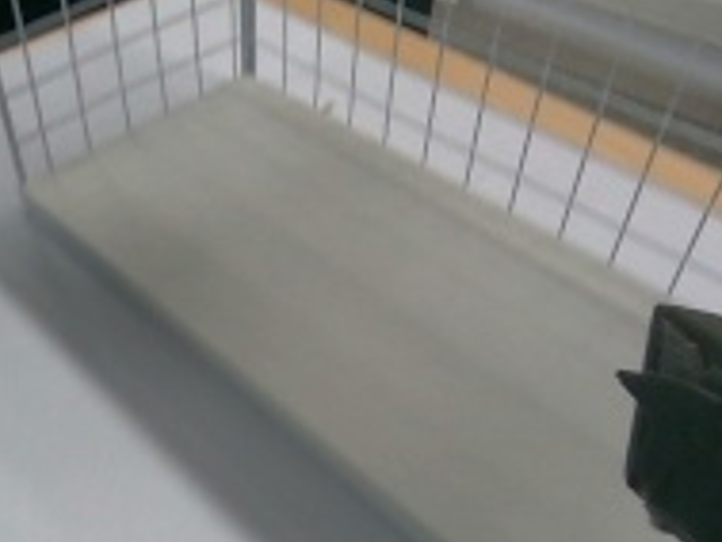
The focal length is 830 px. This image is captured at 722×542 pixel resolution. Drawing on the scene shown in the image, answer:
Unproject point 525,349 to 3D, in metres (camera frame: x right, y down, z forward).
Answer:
(0.061, 0.030, 0.333)

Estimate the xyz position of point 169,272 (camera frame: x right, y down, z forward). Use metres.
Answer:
(-0.083, 0.001, 0.351)

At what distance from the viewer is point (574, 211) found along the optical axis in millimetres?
414

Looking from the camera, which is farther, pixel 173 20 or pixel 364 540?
pixel 173 20

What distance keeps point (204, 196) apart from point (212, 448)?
0.436 feet

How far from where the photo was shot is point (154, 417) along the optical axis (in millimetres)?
313

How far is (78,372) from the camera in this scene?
32.7cm

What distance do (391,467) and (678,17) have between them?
0.609 ft

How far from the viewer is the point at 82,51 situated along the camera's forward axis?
50.5 cm

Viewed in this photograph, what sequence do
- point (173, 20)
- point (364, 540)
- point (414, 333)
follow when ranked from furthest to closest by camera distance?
point (173, 20), point (414, 333), point (364, 540)

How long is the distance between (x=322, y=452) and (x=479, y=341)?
0.08 m

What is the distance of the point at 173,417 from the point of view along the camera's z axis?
0.31 meters

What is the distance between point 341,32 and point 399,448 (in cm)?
32.3

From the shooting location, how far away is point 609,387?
1.054 ft

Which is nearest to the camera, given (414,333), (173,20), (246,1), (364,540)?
(364,540)

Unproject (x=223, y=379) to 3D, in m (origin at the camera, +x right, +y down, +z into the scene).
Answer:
(-0.056, 0.044, 0.329)

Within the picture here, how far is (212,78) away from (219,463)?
265 mm

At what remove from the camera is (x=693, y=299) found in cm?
37.4

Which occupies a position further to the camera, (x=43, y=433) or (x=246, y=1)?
(x=246, y=1)

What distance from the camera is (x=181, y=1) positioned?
55.7cm

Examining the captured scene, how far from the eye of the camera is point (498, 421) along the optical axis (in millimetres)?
307

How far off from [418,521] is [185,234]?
16.7 cm

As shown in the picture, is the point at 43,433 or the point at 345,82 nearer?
the point at 43,433
